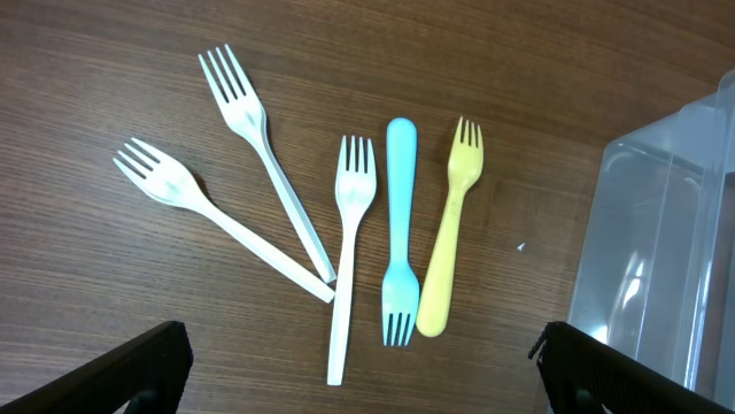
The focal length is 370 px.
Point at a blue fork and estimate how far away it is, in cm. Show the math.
Pixel: (399, 281)
Edge pixels: (400, 119), (400, 345)
Apparent span = 345 - 119 = 226 px
True span ≈ 15.6 cm
Distance = focal length * true span / apparent span = 370 * 15.6 / 226 = 25.5 cm
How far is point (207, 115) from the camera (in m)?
0.255
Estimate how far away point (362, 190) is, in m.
0.250
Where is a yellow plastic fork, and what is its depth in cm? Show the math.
Pixel: (465, 156)
Edge pixels: (426, 335), (474, 124)
Apparent span = sqrt((474 - 426)^2 + (335 - 124)^2) = 216 px
True span ≈ 15.7 cm
Distance = focal length * true span / apparent span = 370 * 15.7 / 216 = 26.9 cm
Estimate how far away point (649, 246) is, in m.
0.292
